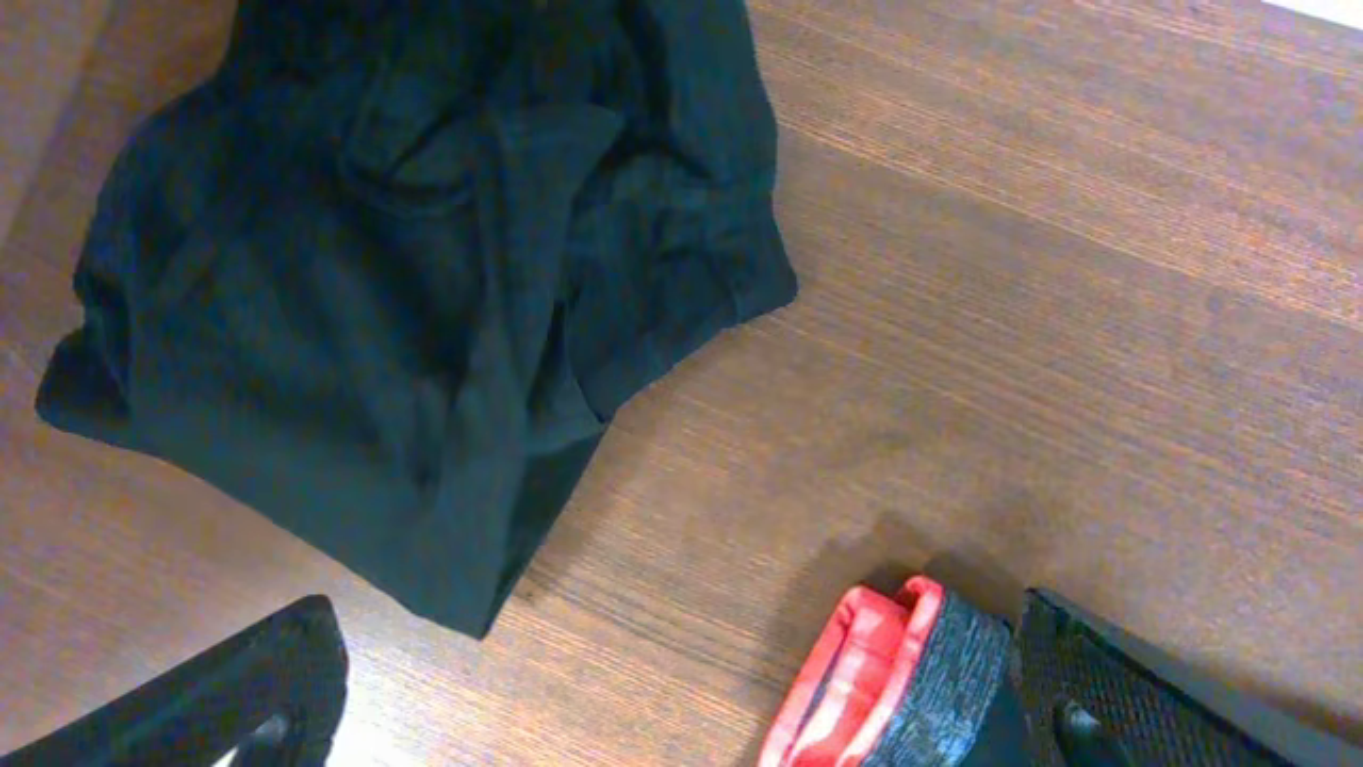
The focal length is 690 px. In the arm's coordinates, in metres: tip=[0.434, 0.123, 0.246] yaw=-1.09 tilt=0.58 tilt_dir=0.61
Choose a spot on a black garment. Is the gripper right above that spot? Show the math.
Black garment: pixel (386, 280)
Going straight down, the gripper lands at: (724, 514)
Error right in the image ≈ -0.145 m
Error up in the image ≈ 0.102 m
Image right, in the arm's axes = (cos(yaw), sin(yaw)) = (cos(-1.09), sin(-1.09)) = (0.462, -0.887)
Image up, in the arm's axes = (-sin(yaw), cos(yaw)) = (0.887, 0.462)
Move = error right × image right + error up × image up = -0.145 × (0.462, -0.887) + 0.102 × (0.887, 0.462) = (0.023, 0.176) m
New position = tip + move = (0.434, 0.123) + (0.023, 0.176) = (0.457, 0.299) m
Length of the move = √(0.023² + 0.176²) = 0.177 m
Lined up (within 0.02 m)? 0.177 ≥ 0.02, so no
